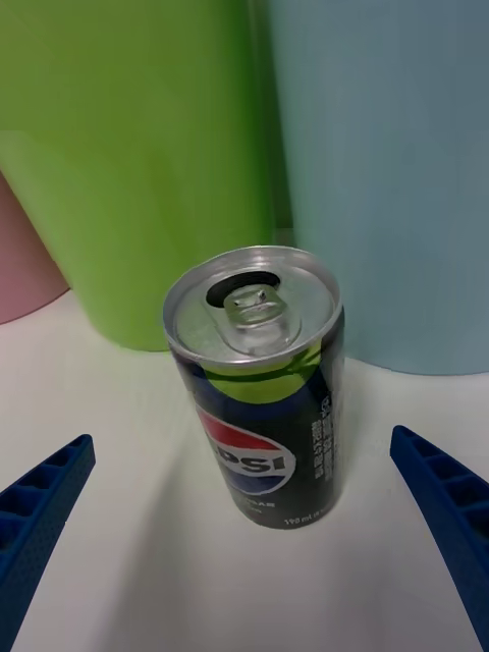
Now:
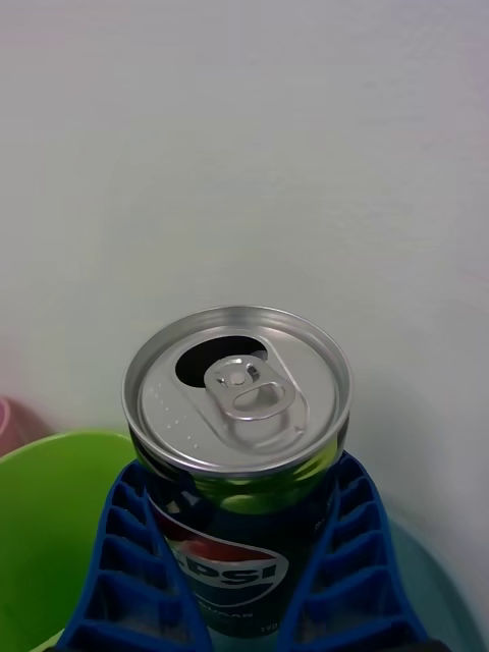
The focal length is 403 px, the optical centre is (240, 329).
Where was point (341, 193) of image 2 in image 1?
out of view
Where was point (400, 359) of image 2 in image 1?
out of view
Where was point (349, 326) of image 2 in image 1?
out of view
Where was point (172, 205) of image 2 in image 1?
out of view
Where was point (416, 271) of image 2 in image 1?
out of view
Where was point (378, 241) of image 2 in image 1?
out of view
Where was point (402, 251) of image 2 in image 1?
out of view
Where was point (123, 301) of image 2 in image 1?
out of view
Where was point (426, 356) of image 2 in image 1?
out of view
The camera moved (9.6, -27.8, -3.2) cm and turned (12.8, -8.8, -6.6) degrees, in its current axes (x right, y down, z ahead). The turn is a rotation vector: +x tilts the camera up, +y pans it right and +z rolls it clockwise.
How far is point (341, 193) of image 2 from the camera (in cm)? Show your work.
Same point in image 1: out of view, so can't triangulate
Depth by eye ≈ 16.3 cm
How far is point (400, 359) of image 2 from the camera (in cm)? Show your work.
Same point in image 1: out of view, so can't triangulate
Depth by eye ≈ 18.6 cm
